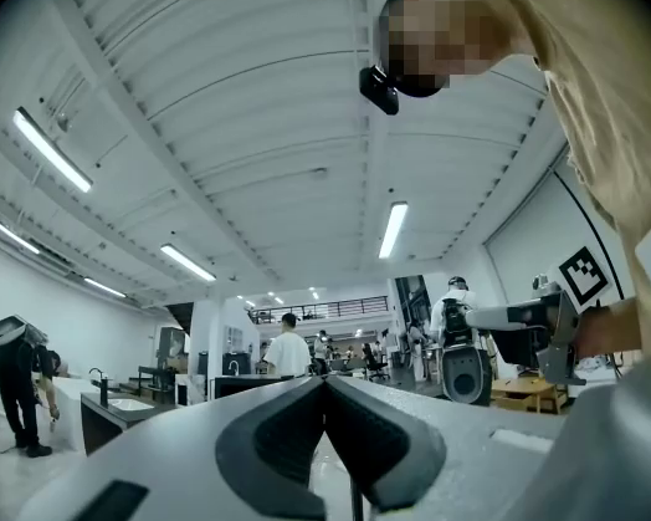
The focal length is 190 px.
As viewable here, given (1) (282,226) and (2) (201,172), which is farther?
(1) (282,226)

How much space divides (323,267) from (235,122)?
3026mm

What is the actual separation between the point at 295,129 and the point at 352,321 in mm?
4444

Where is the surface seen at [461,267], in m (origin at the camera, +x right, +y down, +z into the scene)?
(2.770, 0.097, 3.337)

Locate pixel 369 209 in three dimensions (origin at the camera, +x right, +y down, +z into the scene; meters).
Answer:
(0.584, -0.686, 2.445)

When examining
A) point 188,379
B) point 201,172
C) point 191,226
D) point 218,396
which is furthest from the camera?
point 188,379

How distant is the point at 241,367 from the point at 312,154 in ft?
14.275

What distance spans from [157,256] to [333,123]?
3.716 m

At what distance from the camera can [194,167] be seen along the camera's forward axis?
165.4 cm

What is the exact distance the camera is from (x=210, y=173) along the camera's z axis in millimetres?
1767

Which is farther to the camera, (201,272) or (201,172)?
(201,272)

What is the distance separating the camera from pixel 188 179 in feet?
5.583

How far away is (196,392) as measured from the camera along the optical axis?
2897 millimetres

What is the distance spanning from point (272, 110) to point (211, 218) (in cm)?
141.7

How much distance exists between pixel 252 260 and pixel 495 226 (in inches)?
160.79

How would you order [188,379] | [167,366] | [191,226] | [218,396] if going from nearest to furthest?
[218,396] → [191,226] → [188,379] → [167,366]

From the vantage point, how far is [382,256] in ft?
9.839

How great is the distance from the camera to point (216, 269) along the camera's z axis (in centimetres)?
353.6

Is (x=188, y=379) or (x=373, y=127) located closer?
(x=373, y=127)

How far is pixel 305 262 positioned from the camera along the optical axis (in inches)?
145.29

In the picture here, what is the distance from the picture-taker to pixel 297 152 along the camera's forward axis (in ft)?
5.683

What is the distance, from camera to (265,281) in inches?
162.54

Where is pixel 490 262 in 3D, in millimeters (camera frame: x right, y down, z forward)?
(2946, -26, 2736)
